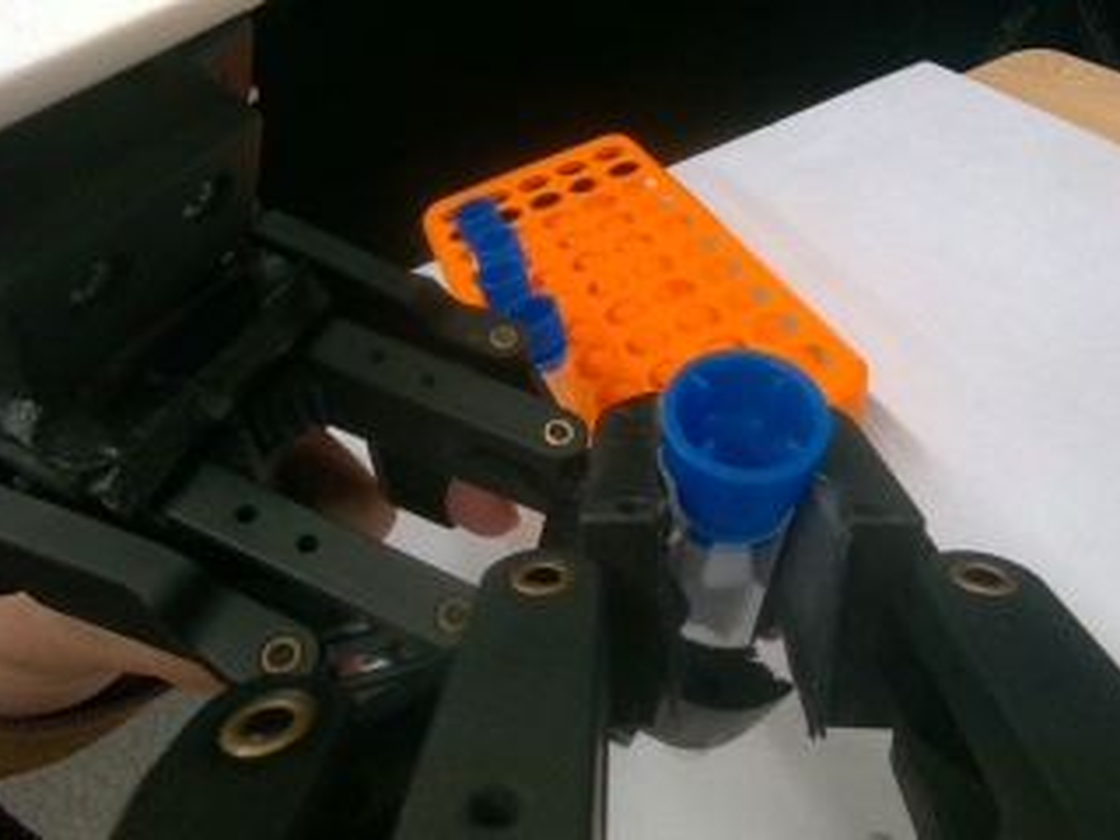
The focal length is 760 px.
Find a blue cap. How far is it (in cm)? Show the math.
Pixel: (743, 411)
Opposite edges: (747, 351), (747, 540)
Apparent span = 540 - 351 = 189 px
Real span ≈ 2.2 cm
Depth = focal length · real span / apparent span = 760 · 2.2 / 189 = 8.8 cm
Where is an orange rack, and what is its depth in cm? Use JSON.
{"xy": [666, 292], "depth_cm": 32.7}
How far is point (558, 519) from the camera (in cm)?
13.5
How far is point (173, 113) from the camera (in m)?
0.118
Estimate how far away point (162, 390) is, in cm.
12.0
